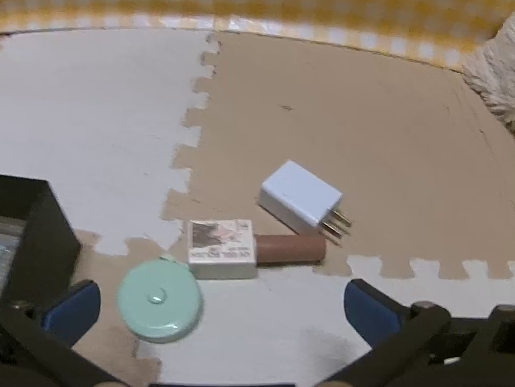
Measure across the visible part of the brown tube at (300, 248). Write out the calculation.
Real span ≈ 4.4 cm
Endpoints: (256, 249), (326, 248)
Span in pixels = √((326 − 256)² + (249 − 248)²) = 70 px
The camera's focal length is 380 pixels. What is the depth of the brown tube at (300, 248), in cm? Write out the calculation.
Distance from the camera = focal length × real span / span in pixels = 380 × 4.4 / 70 = 23.9 cm
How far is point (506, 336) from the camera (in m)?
0.070
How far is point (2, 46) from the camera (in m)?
0.416
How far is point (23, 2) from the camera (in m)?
0.410
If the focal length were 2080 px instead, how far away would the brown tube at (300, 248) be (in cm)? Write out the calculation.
Distance from the camera = focal length × real span / span in pixels = 2080 × 4.4 / 70 = 130.7 cm
